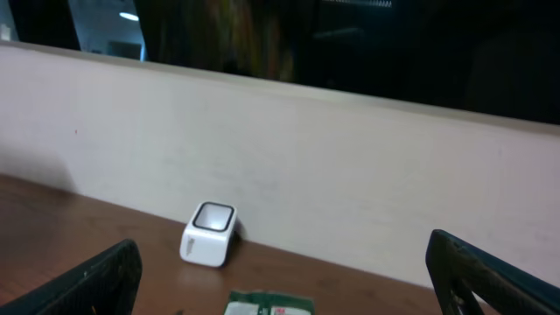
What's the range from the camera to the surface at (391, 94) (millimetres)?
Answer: 611 millimetres.
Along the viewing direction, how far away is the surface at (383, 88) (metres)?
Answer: 0.613 metres.
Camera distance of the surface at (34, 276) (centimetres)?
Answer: Maybe 43.7 centimetres.
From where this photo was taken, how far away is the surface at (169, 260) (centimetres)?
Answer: About 54.4 centimetres from the camera.
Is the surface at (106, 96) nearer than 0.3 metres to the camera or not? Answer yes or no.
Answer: No
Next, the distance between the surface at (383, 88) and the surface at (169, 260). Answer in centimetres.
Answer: Roughly 56.3 centimetres in a straight line.
